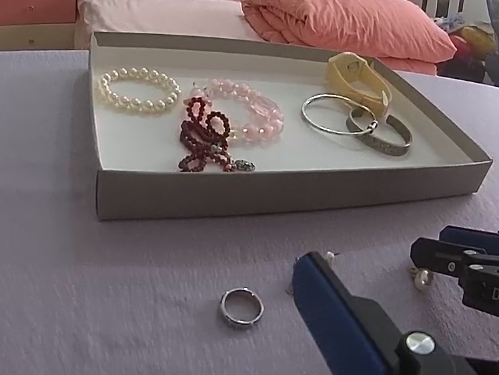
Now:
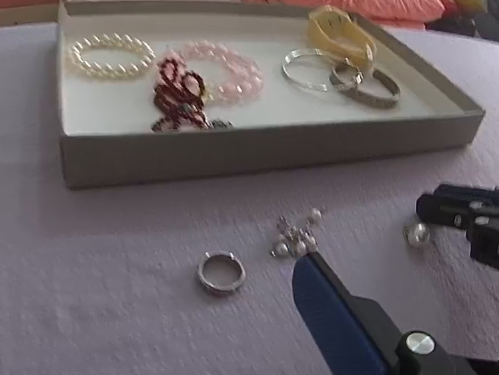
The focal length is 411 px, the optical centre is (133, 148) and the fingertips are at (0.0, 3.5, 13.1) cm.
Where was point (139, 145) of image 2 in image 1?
[167, 182]
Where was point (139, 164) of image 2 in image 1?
[167, 201]
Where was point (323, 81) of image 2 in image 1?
[341, 126]
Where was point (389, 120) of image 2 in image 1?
[401, 168]
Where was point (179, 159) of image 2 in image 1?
[204, 197]
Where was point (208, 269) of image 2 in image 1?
[230, 303]
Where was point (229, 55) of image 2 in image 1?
[252, 95]
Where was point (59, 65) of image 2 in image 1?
[91, 97]
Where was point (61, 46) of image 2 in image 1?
[92, 77]
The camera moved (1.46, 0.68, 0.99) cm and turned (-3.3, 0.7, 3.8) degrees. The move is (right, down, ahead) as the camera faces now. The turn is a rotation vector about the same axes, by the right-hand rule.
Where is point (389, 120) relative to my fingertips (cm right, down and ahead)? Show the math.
Match in image 1: (401, 168)
Lens distortion: too large to triangulate
Estimated depth ~ 21.8 cm
Right of the camera ~ 15.8 cm
Down from the camera ~ -1.7 cm
Offset = (right, down, depth) - fingertips = (15.8, -1.7, 21.8) - (0.0, 3.5, 13.1) = (15.8, -5.2, 8.7) cm
Between the fingers? no
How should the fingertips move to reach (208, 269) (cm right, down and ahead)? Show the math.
Match in image 1: (230, 303)
Lens distortion: too large to triangulate
Estimated depth ~ 17.7 cm
Right of the camera ~ 3.4 cm
Down from the camera ~ 5.4 cm
Offset = (right, down, depth) - fingertips = (3.4, 5.4, 17.7) - (0.0, 3.5, 13.1) = (3.4, 1.9, 4.6) cm
Between the fingers? no
